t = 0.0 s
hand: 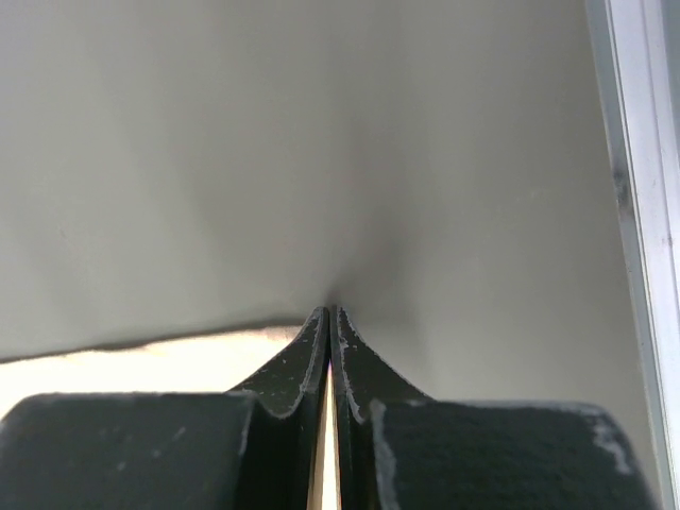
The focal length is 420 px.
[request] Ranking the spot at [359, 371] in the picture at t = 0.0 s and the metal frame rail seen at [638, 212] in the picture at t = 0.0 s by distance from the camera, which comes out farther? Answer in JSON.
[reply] {"value": "metal frame rail seen at [638, 212] in the picture at t = 0.0 s"}
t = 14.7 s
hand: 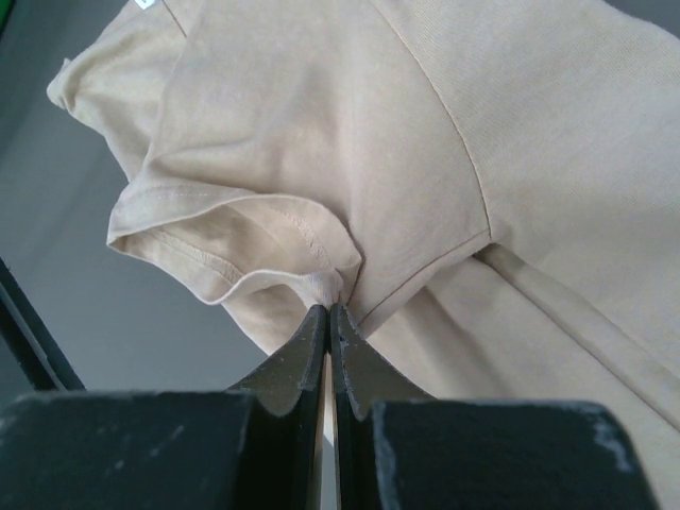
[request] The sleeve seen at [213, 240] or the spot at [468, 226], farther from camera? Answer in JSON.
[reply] {"value": "sleeve seen at [213, 240]"}
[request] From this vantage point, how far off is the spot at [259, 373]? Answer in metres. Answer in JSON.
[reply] {"value_m": 0.088}
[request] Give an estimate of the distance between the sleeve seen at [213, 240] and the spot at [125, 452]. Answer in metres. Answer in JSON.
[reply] {"value_m": 0.177}
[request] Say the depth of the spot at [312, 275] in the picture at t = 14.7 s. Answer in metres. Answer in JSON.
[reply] {"value_m": 0.160}
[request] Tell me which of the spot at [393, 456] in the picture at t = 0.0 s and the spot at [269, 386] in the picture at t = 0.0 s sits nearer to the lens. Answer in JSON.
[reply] {"value": "spot at [393, 456] in the picture at t = 0.0 s"}
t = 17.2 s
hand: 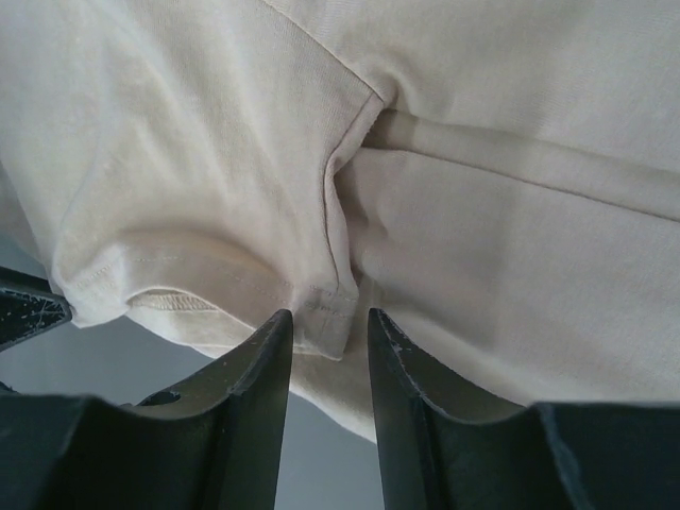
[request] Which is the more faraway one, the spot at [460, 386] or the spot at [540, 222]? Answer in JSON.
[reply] {"value": "spot at [540, 222]"}
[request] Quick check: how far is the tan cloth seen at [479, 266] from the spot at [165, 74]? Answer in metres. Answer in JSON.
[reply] {"value_m": 0.128}
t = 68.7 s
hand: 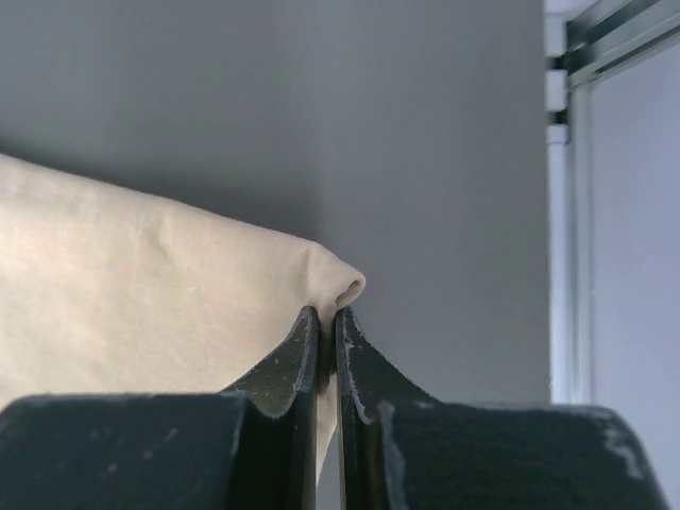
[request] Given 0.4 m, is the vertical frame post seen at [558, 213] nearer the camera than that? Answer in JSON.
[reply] {"value": true}
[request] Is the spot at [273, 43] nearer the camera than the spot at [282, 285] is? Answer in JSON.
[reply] {"value": false}
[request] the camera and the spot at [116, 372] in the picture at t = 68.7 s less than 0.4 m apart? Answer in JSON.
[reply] {"value": true}
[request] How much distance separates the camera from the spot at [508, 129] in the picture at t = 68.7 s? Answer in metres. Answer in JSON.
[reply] {"value_m": 0.203}
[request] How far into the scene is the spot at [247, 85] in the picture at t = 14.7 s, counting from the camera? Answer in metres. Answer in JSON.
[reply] {"value_m": 0.209}
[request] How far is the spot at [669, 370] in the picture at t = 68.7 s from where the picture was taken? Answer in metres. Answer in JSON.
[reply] {"value_m": 0.203}
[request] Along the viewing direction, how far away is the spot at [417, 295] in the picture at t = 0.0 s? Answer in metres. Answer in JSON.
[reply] {"value_m": 0.149}
